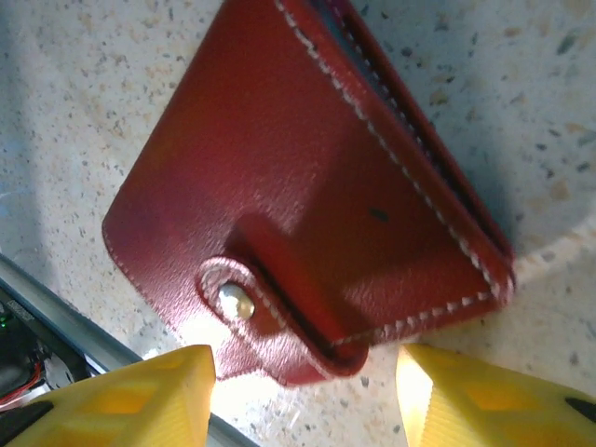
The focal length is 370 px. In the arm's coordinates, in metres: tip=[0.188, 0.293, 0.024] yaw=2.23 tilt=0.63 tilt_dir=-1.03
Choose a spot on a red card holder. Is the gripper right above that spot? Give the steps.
Red card holder: pixel (292, 181)
Going straight down, the gripper lands at: (304, 362)
Offset right in the picture ≈ 0.000 m
Offset up in the picture ≈ 0.048 m
Picture right, in the arm's axes = (cos(yaw), sin(yaw)) = (cos(2.23), sin(2.23)) = (-0.612, 0.790)
Picture up, in the arm's axes = (-sin(yaw), cos(yaw)) = (-0.790, -0.612)
Move = offset right × picture right + offset up × picture up = 0.000 × (-0.612, 0.790) + 0.048 × (-0.790, -0.612) = (-0.038, -0.029) m
Goal = tip + move = (0.188, 0.293) + (-0.038, -0.029) = (0.150, 0.264) m
Distance to move = √((-0.038)² + (-0.029)²) = 0.048 m
Lined up (within 0.02 m)? 0.048 ≥ 0.02, so no
